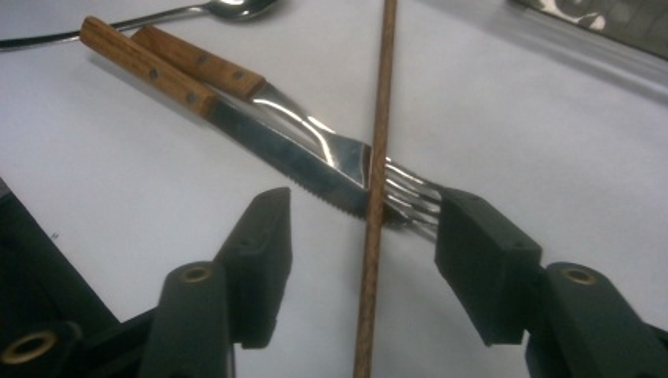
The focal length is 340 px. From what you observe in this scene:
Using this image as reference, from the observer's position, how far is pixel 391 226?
138mm

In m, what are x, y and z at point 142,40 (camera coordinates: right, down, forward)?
(-0.104, -0.081, 0.185)

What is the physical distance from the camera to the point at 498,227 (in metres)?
0.075

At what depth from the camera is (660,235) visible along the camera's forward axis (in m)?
0.127

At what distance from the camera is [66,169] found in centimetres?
16.3

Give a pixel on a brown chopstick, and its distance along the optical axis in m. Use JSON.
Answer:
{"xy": [382, 118], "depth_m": 0.158}

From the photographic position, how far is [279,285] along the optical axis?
8.3 centimetres

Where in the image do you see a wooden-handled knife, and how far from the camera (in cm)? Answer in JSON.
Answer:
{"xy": [267, 142], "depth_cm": 15.4}

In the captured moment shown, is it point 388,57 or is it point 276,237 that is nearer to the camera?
point 276,237

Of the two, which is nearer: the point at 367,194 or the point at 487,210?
the point at 487,210

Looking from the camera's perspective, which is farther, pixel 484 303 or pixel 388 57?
pixel 388 57

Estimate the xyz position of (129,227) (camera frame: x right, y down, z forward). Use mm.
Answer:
(-87, 17, 146)

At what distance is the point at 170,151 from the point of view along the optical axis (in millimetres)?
163

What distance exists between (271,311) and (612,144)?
0.520 feet

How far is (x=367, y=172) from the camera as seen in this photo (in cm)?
14.3

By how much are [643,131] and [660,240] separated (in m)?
0.051

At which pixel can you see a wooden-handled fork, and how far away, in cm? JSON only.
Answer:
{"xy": [314, 129], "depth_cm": 15.3}

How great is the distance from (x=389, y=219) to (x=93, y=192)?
0.439 ft

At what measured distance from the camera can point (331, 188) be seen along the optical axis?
0.144m

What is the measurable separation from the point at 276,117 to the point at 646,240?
0.154 metres
